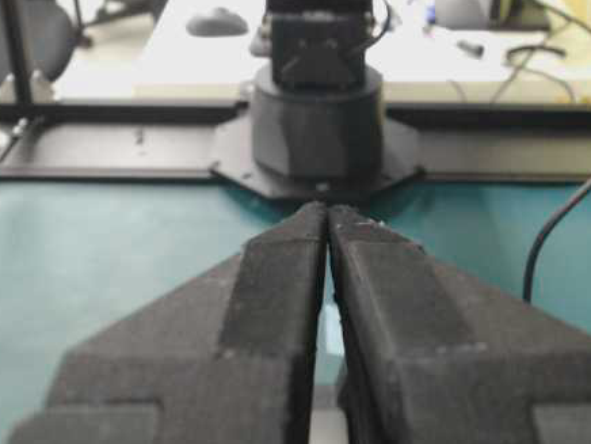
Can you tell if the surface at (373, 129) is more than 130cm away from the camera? No
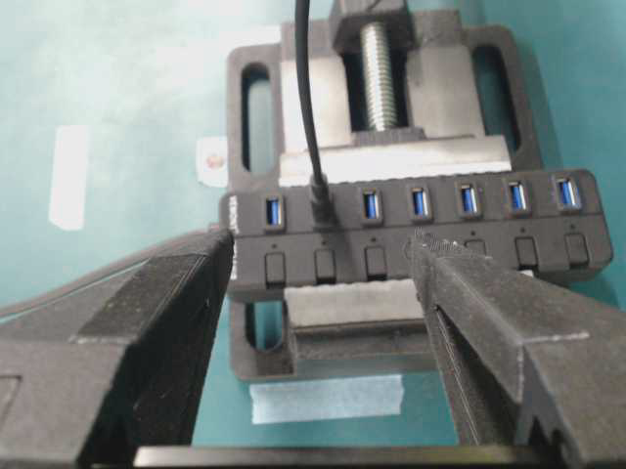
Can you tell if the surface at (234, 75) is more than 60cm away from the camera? No
